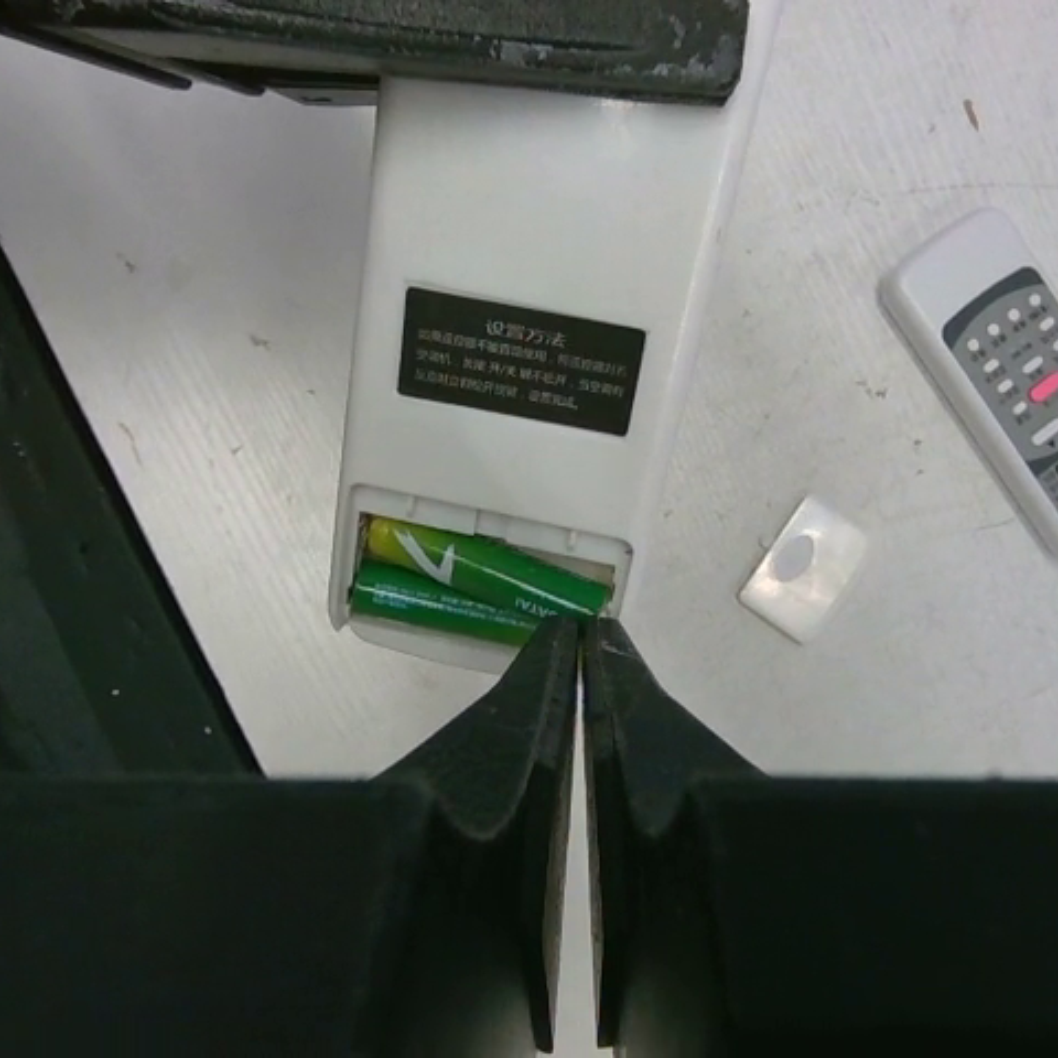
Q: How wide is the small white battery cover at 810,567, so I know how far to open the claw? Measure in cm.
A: 3.2 centimeters
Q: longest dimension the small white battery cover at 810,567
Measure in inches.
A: Roughly 1.9 inches.
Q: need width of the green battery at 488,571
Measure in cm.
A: About 1.1 centimeters.
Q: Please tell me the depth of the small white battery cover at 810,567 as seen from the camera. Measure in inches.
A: Around 12.7 inches.
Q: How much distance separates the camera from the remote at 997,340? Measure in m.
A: Looks like 0.315 meters.
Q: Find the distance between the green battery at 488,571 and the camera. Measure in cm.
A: The camera is 16.4 centimeters from the green battery at 488,571.
